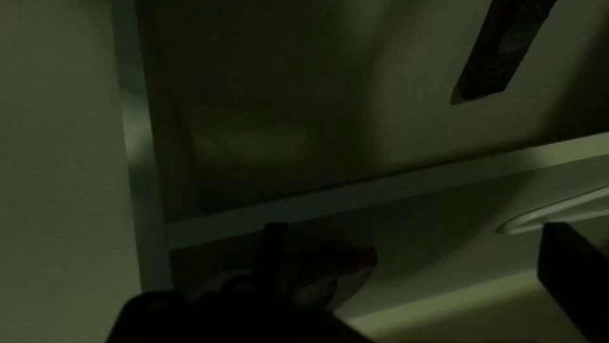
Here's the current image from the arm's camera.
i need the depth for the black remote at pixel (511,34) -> 40.5 cm.
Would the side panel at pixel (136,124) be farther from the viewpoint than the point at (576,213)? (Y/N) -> N.
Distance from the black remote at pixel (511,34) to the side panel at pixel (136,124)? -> 32.7 cm.
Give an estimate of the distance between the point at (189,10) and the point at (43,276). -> 41.6 cm.
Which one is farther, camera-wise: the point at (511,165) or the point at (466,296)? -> The point at (466,296).
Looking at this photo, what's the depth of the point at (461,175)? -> 23.6 cm.
